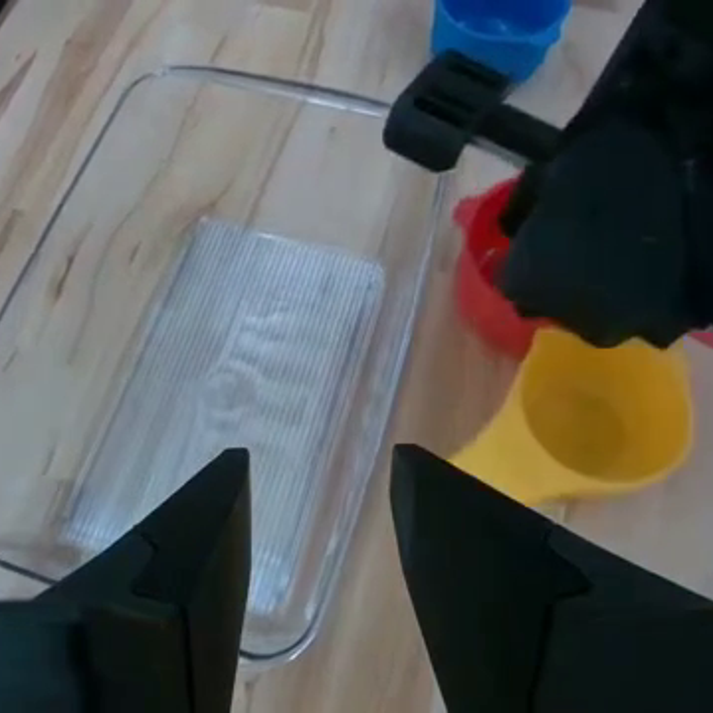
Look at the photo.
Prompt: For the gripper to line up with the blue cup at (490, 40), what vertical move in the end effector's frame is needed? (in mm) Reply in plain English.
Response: Roughly 106 millimeters up.

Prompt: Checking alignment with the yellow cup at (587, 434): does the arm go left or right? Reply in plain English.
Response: Going by the photo, right.

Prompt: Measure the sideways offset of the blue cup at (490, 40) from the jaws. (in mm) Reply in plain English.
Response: Around 125 millimeters to the right.

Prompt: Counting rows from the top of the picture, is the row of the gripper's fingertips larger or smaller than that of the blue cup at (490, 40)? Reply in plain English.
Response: The row number is larger for the gripper's fingertips.

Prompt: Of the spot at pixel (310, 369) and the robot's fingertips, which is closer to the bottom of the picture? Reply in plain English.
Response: The robot's fingertips are closer to the bottom edge than the spot at pixel (310, 369).

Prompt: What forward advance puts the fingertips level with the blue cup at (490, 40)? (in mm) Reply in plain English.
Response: Roughly 327 millimeters.

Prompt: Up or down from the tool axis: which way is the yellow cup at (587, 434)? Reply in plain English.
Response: Shift down.

